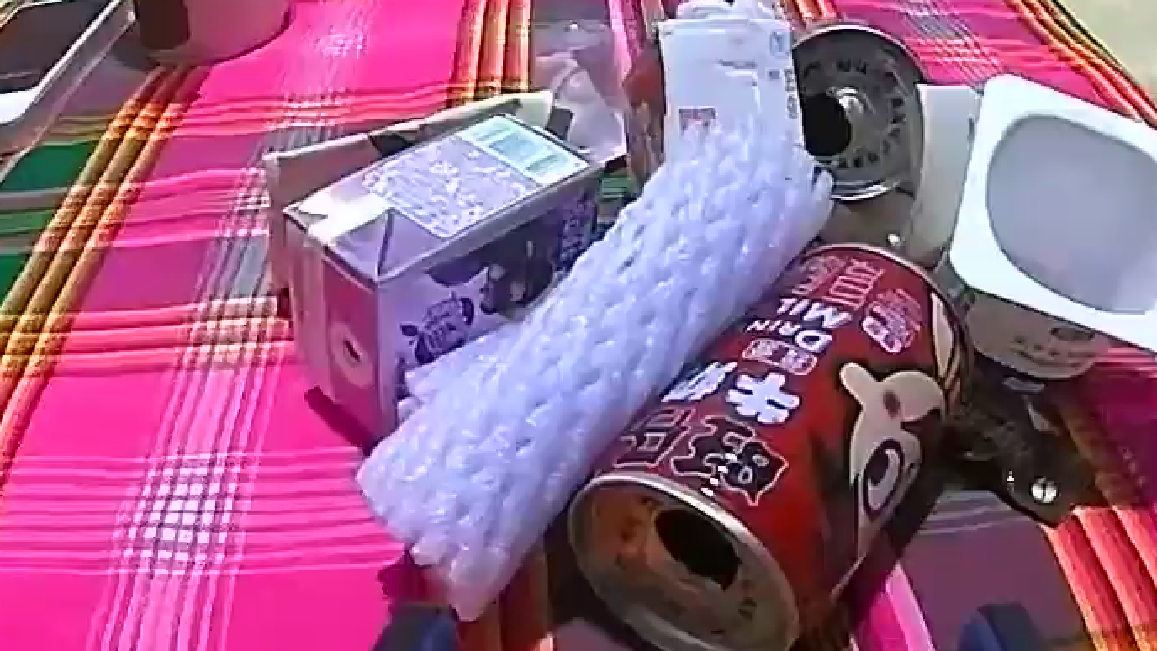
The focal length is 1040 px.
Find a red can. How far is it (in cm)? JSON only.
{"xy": [787, 453], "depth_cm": 17.8}
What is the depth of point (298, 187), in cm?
23.8
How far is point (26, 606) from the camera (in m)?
0.193
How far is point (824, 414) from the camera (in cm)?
18.7
